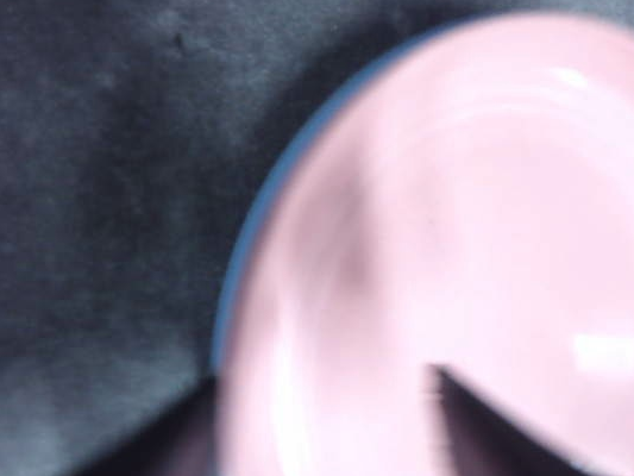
Operator: Ranking the surface at (365, 273) and the surface at (99, 106) by distance from the camera, which comes out farther?
Options: the surface at (365, 273) | the surface at (99, 106)
Robot: the surface at (365, 273)
Operator: At what distance from the camera does the pink plate at (488, 240) appear?
Options: 283 mm | 184 mm
Robot: 184 mm
Operator: In this picture, how far from the camera is the surface at (80, 445)?
Options: 29 mm | 62 mm | 283 mm | 133 mm
Robot: 133 mm
